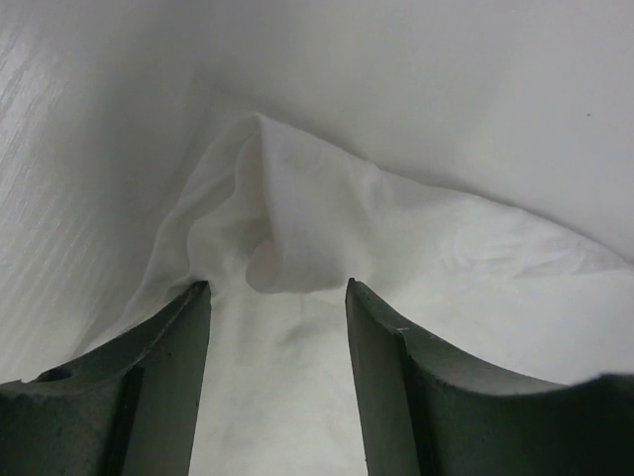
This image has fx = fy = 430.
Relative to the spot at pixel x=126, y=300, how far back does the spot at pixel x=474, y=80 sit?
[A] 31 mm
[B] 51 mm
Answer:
[A]
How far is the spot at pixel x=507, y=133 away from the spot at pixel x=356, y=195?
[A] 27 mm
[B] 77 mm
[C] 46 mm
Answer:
[B]
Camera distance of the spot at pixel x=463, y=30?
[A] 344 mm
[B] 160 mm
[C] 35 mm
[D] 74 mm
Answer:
[B]
